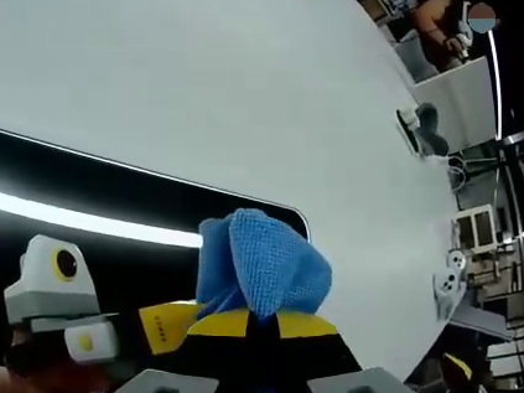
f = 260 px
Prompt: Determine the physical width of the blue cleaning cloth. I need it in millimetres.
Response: 49 millimeters

